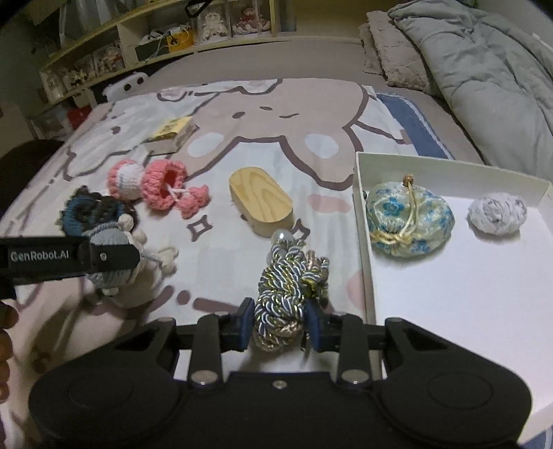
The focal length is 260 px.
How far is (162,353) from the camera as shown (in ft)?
0.22

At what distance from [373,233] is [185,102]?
46.8 cm

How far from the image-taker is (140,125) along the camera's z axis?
0.41 metres

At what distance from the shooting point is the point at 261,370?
163mm

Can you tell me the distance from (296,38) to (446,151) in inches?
32.34

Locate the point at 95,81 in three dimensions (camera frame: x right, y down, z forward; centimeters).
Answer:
(-97.3, -82.3, 87.4)

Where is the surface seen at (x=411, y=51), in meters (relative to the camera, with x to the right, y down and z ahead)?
(0.350, -0.511, 0.493)

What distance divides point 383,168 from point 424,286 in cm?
12.5

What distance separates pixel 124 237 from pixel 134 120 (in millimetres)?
410

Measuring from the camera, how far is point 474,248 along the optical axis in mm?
209

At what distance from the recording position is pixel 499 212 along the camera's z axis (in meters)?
0.19

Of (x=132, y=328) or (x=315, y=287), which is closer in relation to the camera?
(x=315, y=287)

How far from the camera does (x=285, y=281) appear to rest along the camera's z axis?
13.1 centimetres

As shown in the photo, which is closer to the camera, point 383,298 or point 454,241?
point 383,298

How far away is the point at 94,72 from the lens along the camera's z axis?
0.89 meters

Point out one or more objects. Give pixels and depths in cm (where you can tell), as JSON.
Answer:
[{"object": "floral pouch", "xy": [409, 219], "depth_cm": 20.0}, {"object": "grey yarn ball", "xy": [498, 214], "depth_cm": 19.2}, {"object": "wooden oval block", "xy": [261, 200], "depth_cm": 24.8}, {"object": "grey duvet", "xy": [484, 69]}, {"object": "white box", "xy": [361, 221]}]

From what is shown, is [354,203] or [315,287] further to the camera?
[354,203]

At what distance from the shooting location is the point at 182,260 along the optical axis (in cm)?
22.6
